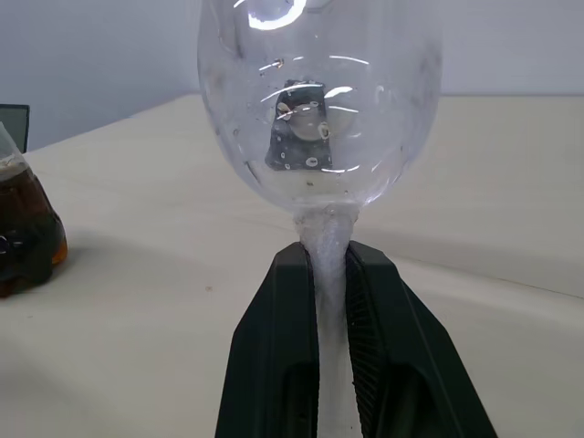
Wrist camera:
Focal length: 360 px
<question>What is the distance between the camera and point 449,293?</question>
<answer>Around 17.8 cm</answer>
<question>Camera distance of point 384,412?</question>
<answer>Around 6.3 cm</answer>
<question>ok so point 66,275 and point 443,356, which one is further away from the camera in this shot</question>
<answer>Point 66,275</answer>
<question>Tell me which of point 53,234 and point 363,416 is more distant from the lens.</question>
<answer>Point 53,234</answer>
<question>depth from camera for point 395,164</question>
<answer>Around 11.4 cm</answer>
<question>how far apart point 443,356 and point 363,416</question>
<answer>Around 2.0 cm</answer>
